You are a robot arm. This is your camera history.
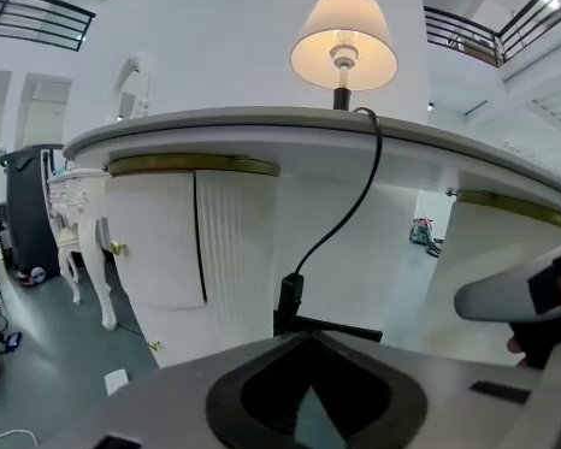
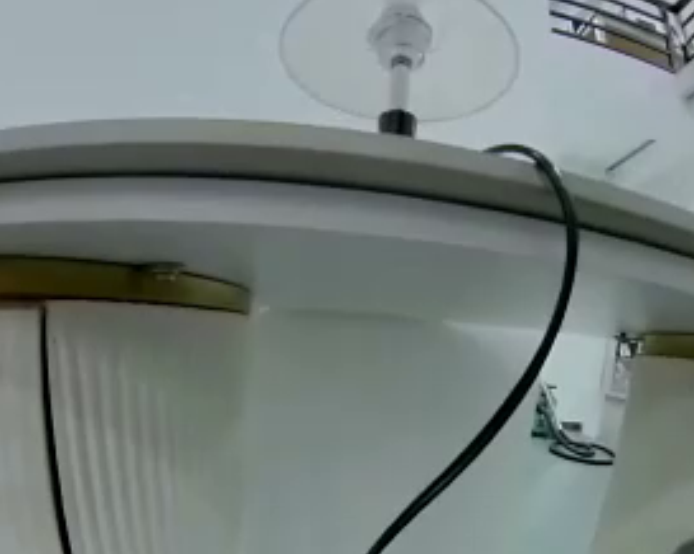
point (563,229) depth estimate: 14.3 cm.
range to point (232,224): 13.8 cm.
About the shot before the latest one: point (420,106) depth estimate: 49.8 cm.
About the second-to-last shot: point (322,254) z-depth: 75.1 cm.
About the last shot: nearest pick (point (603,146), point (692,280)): Point (692,280).
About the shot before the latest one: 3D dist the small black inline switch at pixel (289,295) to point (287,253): 65.3 cm.
